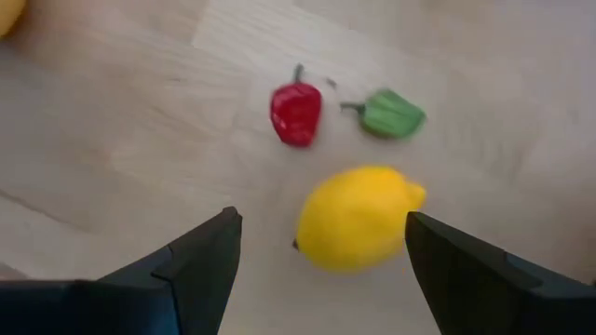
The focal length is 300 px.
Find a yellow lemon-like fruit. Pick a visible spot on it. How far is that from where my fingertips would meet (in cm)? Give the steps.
Where the fingertips would meet: at (329, 220), depth ≈ 10.9 cm
Yellow lemon-like fruit: at (357, 217), depth ≈ 14.4 cm
Forward = object depth − fingertip depth = 14.4 − 10.9 = 3.5 cm
Right of the fingertips ≈ 1.7 cm
Down from the fingertips ≈ 0.4 cm
Straight-line distance = √(forward² + right² + down²) = √(3.5² + 1.7² + 0.4²) = 3.9 cm
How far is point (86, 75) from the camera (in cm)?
19.8
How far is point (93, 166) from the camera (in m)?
0.201
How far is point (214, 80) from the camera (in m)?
0.190
